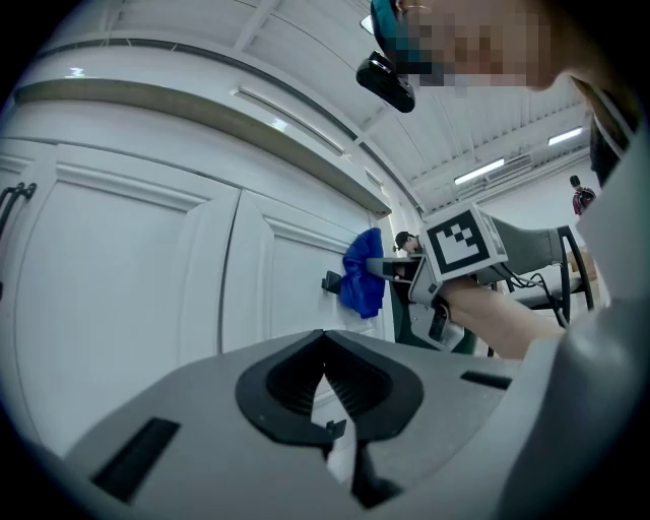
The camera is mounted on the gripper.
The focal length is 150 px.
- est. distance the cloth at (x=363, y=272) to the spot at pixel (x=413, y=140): 108.8 inches
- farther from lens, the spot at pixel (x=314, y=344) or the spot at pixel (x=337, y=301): The spot at pixel (x=337, y=301)
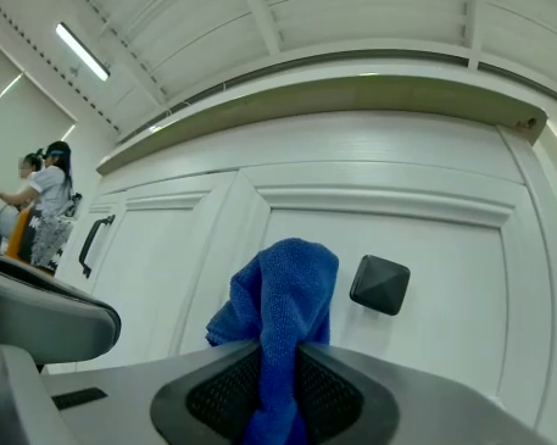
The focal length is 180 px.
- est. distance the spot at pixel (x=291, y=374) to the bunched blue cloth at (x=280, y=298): 1.8 inches
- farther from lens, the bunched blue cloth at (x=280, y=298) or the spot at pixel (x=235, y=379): The bunched blue cloth at (x=280, y=298)
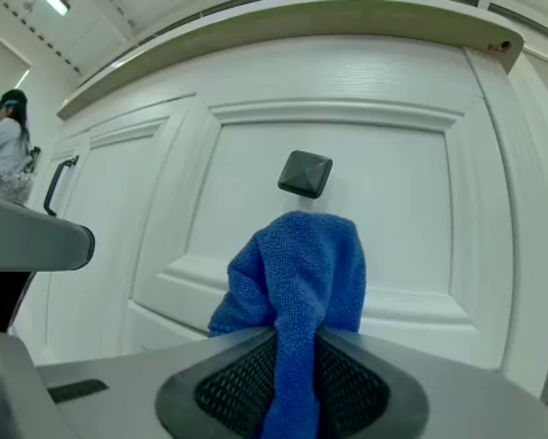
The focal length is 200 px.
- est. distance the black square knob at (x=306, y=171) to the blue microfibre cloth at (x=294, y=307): 3.2 inches
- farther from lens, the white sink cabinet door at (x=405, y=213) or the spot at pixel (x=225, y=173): The spot at pixel (x=225, y=173)
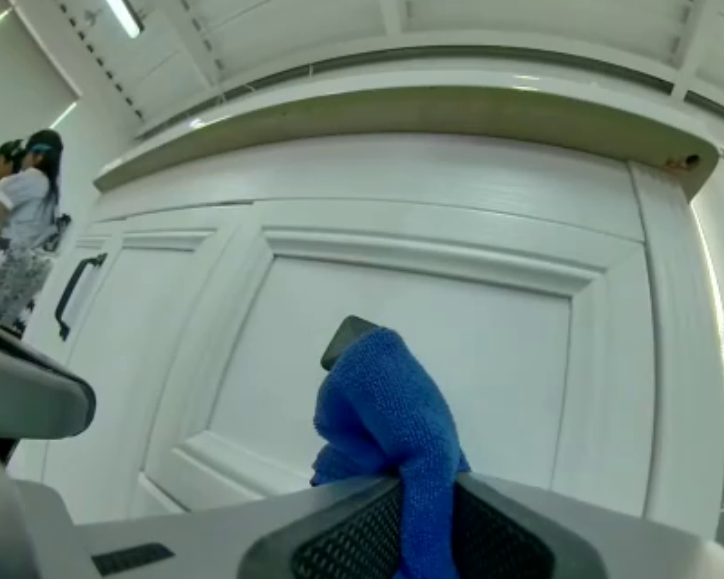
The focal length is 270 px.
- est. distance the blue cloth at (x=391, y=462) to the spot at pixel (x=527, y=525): 2.2 inches
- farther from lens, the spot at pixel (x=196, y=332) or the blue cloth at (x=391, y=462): The spot at pixel (x=196, y=332)
